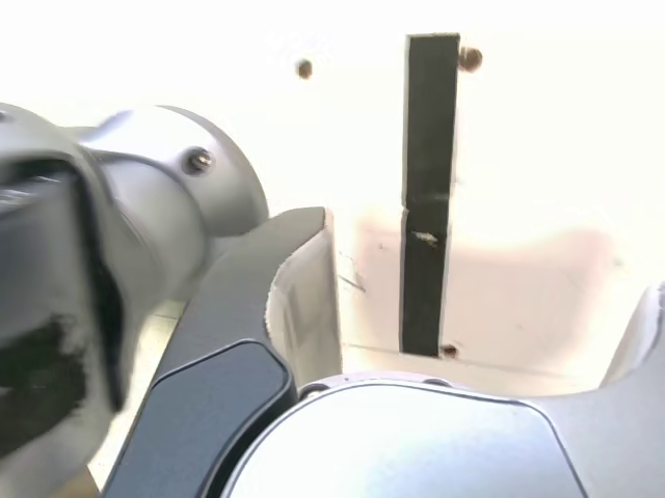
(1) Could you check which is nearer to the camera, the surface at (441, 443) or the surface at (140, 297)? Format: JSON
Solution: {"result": "surface at (441, 443)"}
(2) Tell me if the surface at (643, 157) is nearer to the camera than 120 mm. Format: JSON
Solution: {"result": false}
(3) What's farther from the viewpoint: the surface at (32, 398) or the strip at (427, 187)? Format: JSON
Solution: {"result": "strip at (427, 187)"}
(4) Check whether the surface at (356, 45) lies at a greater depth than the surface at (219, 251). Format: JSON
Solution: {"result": false}
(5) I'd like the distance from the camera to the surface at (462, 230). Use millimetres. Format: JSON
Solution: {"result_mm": 177}
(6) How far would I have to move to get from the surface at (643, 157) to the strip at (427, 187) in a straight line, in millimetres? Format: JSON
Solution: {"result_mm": 77}
